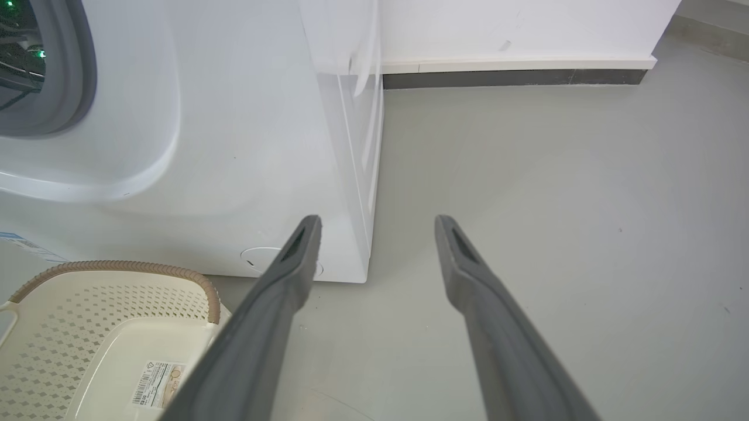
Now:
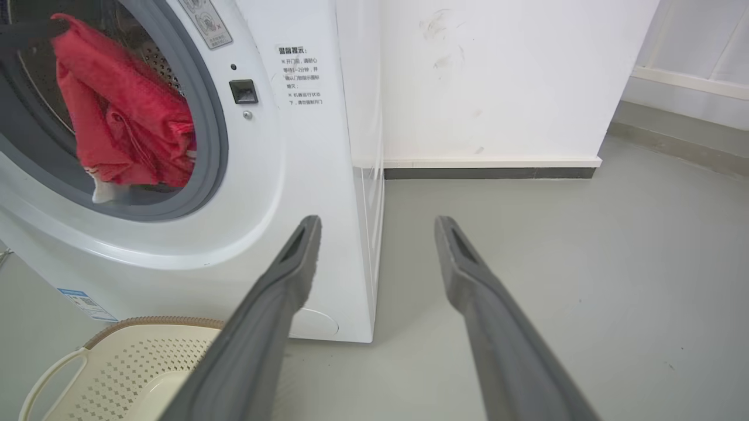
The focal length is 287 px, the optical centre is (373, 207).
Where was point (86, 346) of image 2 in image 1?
[13, 299]
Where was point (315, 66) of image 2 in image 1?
out of view
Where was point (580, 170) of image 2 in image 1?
[628, 73]
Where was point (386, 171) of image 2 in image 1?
[385, 77]
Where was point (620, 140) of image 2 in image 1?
[674, 39]
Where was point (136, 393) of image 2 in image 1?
[97, 343]
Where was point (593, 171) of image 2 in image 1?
[643, 74]
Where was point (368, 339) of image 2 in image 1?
[362, 279]
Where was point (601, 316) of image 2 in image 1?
[646, 251]
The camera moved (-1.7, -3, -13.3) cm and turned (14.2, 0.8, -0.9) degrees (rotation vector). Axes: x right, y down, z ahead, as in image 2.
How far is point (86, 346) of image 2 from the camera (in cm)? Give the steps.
Match in image 1: (13, 299)
Lens distortion: too large to triangulate
Estimated depth: about 41.7 cm
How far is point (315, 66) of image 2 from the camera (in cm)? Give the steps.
Match in image 1: out of view, so can't triangulate
Estimated depth: about 23.7 cm
